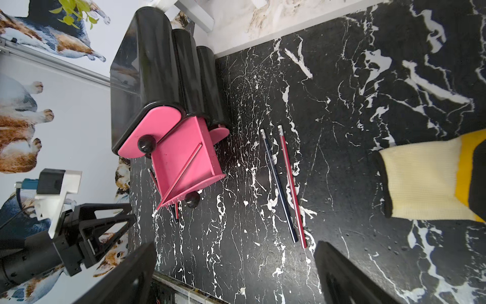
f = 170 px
**Question:** In the photo, does the red pencil at pixel (281, 130) appear to the left of the hand? Reply YES or NO.
**Answer:** NO.

**Question:** How far in front of the end effector tip, along its axis, is the red pencil at pixel (281, 130) (millimetres)?
**Answer:** 224 mm.

